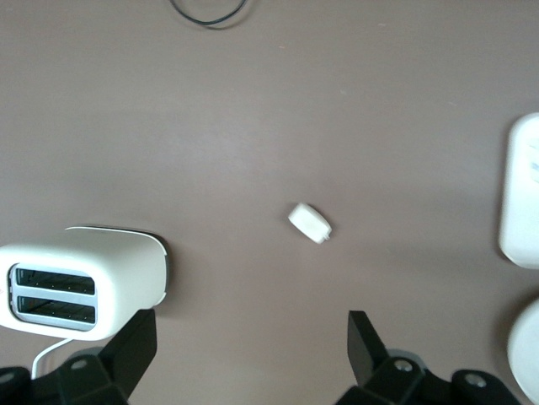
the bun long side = 0.072 m
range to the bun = 0.513 m
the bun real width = 0.040 m
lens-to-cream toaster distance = 0.471 m
